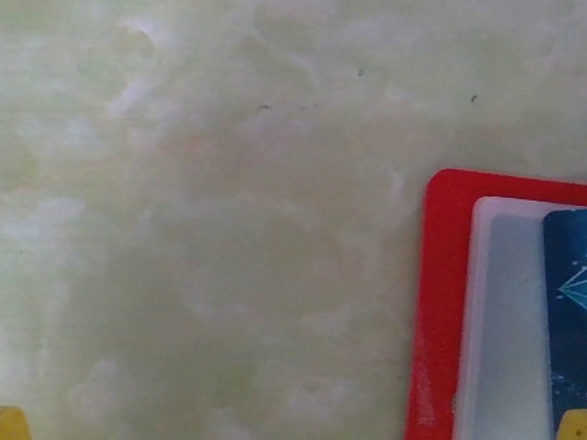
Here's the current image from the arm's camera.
Q: More than 2.3 in between the camera and the spot at (226,59)? Reply YES or NO.
A: YES
Q: More than 3 in between the camera and the spot at (514,170)? Reply YES or NO.
A: YES
Q: More than 8 in between the camera and the spot at (327,156)? Reply YES or NO.
A: NO
Q: More than 2.9 in between the camera and the spot at (155,90)? Reply YES or NO.
A: YES
Q: More than 7 in between the camera and the spot at (2,112)? Reply YES or NO.
A: NO
Q: More than 7.6 in between the camera and the spot at (50,370)? Reply YES or NO.
A: NO
